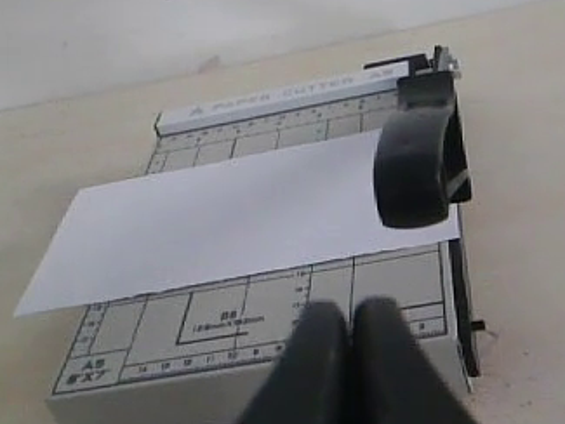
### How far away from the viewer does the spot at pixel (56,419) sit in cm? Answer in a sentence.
The z-distance from the camera to the spot at pixel (56,419) is 38.9 cm.

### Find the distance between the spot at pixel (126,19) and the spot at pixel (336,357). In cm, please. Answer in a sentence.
Measured in 3D, the distance from the spot at pixel (126,19) to the spot at pixel (336,357) is 60.0 cm.

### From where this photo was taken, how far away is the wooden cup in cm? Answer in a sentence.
I can't answer that: there isn't a wooden cup in the photo.

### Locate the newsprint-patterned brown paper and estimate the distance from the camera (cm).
I can't find the newsprint-patterned brown paper in this picture.

